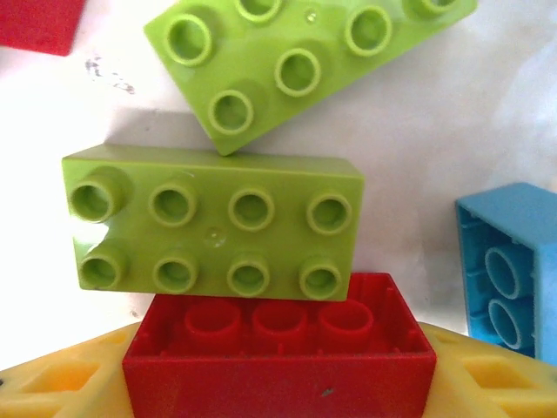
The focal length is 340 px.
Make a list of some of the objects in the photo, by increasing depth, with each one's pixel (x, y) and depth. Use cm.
- green toy brick: [244, 68]; 7.2 cm
- green toy brick: [146, 219]; 7.4 cm
- blue toy brick: [507, 234]; 7.6 cm

